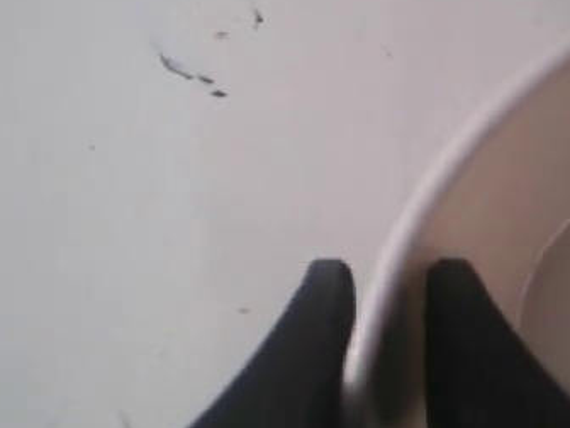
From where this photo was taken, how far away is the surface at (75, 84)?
Roughly 15.6 cm
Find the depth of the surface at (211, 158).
Roughly 15.4 cm
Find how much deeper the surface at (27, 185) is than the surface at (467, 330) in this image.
Roughly 6.6 cm
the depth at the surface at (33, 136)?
Roughly 15.9 cm
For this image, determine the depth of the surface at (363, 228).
Roughly 15.0 cm
